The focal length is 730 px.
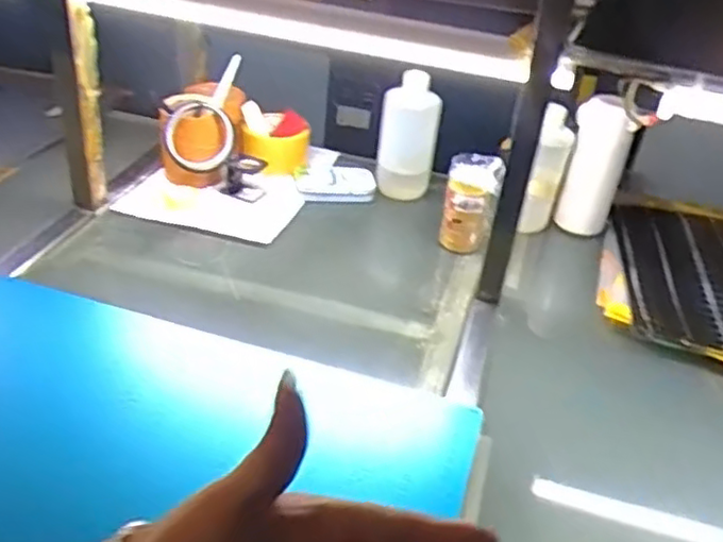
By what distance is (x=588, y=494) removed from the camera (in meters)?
0.928

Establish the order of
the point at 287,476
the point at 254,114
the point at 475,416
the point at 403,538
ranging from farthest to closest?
the point at 254,114, the point at 475,416, the point at 403,538, the point at 287,476

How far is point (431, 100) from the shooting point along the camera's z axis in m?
0.944

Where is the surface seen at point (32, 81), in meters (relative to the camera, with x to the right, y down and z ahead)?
(-0.490, -0.283, 1.085)

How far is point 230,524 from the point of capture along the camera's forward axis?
29.8 cm

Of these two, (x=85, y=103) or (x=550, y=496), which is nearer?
(x=85, y=103)

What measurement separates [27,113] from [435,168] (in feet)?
1.909

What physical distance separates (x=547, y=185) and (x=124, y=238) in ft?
1.697

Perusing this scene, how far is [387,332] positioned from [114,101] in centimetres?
59.6

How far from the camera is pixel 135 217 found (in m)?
0.900

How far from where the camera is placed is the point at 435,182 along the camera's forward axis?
1.036 metres

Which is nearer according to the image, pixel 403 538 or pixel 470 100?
pixel 403 538

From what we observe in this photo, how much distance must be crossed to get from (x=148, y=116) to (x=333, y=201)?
348 mm

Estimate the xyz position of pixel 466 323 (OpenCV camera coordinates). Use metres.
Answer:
(0.113, 0.057, 0.789)

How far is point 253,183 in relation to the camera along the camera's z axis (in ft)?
3.128

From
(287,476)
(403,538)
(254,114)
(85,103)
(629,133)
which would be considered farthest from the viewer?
(254,114)

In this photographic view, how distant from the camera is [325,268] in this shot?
0.902 meters

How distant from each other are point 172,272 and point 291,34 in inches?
11.83

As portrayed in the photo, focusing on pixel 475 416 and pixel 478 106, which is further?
pixel 478 106

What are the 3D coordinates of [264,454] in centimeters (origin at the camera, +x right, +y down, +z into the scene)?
(-3.9, 7.4, 29.4)

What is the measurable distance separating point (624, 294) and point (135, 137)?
0.771 m

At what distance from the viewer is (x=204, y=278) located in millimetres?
795

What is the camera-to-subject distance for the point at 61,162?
95.0cm
